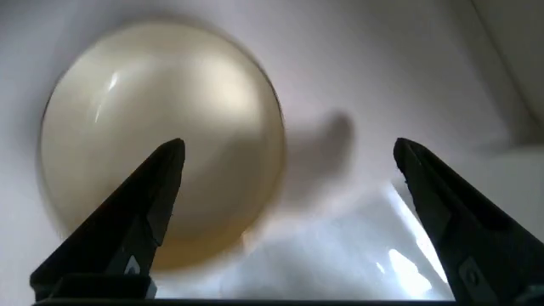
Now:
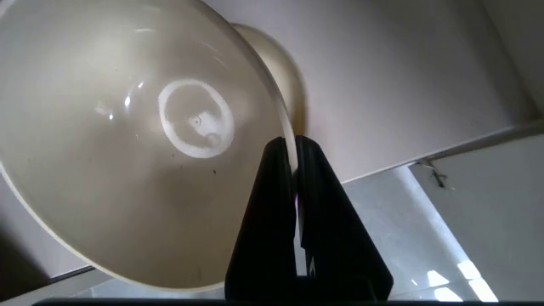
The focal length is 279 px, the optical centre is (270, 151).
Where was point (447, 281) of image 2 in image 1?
[417, 269]
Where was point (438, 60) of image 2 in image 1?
[429, 62]
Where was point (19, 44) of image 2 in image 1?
out of view
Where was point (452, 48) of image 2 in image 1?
[444, 47]
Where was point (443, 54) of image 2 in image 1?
[434, 55]
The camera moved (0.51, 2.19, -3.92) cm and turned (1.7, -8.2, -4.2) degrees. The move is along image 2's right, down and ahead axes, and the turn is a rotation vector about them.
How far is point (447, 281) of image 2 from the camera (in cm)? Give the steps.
Same point in image 1: (417, 269)
Lens distortion: small
With the camera's turn undone = (417, 269) rotated by (-1.7, 8.2, 4.2) degrees = (464, 303)
Parallax in y = 303 − 281 = 22 px
Pixels from centre = 303 − 151 = 152 px
Depth = (focal length × move down − pixels from centre × move ahead) ÷ parallax = (279 × 2.19 − 152 × (-3.92)) ÷ 22 = (611.01 − (-595.84)) ÷ 22 = 1206.85 ÷ 22 = 54.9 cm
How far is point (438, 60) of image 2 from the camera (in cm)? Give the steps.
Same point in image 1: (429, 62)
Lens distortion: small
With the camera's turn undone = (429, 62) rotated by (-1.7, 8.2, 4.2) degrees = (492, 77)
Parallax in x = 492 − 438 = 54 px
Pixels from centre = 492 − 270 = 222 px
Depth = (focal length × move right − pixels from centre × move ahead) ÷ parallax = (279 × 0.51 − 222 × (-3.92)) ÷ 54 = (142.29 − (-870.24)) ÷ 54 = 1012.53 ÷ 54 = 18.8 cm
